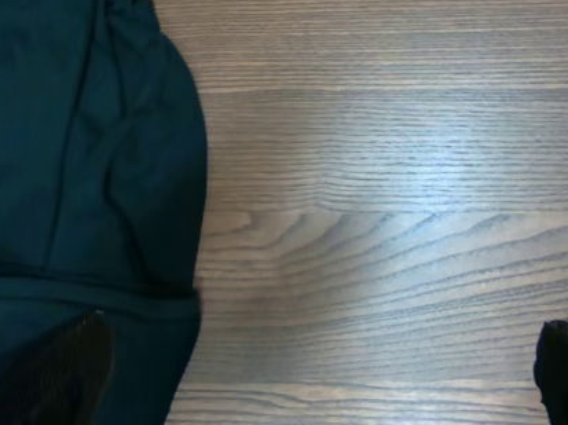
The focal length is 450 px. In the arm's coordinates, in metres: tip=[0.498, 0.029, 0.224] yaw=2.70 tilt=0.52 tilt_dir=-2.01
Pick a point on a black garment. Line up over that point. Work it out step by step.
Black garment: at (66, 129)
Where the gripper would land: (324, 245)
Error right in the picture ~ -0.171 m
Error up in the picture ~ 0.076 m
Picture right, in the arm's axes = (cos(yaw), sin(yaw)) = (cos(2.70), sin(2.70)) = (-0.904, 0.427)
Picture up, in the arm's axes = (-sin(yaw), cos(yaw)) = (-0.427, -0.904)
Move = error right * picture right + error up * picture up = -0.171 * (-0.904, 0.427) + 0.076 * (-0.427, -0.904) = (0.122, -0.142) m
Target = tip + move = (0.498, 0.029) + (0.122, -0.142) = (0.620, -0.113) m
Length of the move = sqrt(0.122**2 + (-0.142)**2) = 0.187 m
Lined up to begin with (within 0.02 m)? 0.187 >= 0.02, so no
